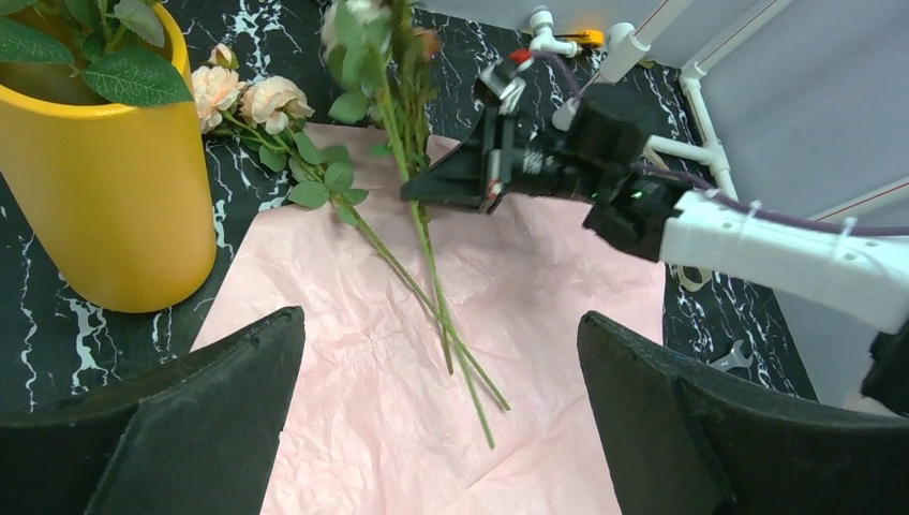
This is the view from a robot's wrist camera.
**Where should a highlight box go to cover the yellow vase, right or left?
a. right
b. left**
b

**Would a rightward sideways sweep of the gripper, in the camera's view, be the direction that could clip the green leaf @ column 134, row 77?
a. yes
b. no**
b

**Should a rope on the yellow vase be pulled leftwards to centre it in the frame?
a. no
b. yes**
a

